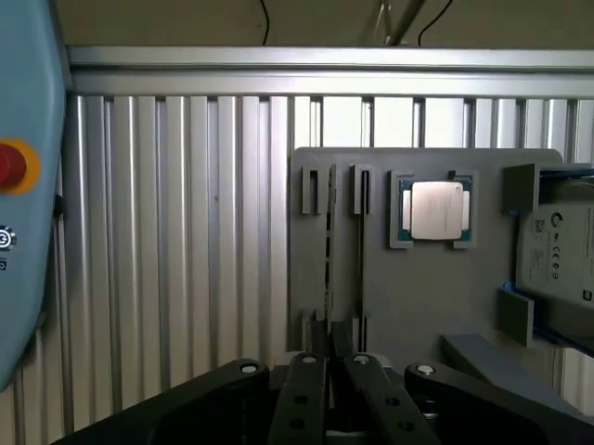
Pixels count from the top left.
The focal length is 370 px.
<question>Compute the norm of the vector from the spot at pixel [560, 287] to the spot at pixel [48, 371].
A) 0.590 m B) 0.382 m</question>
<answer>B)</answer>
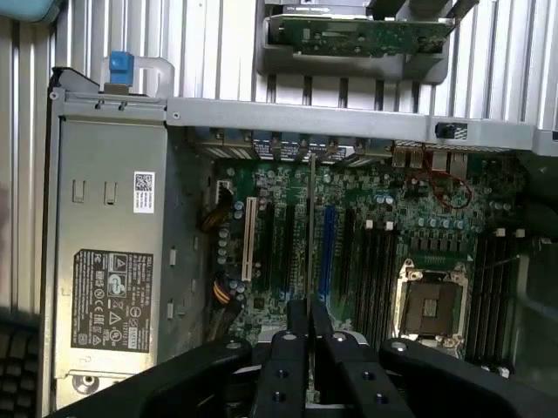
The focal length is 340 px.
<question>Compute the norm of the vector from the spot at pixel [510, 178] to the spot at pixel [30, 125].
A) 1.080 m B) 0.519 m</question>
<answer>B)</answer>
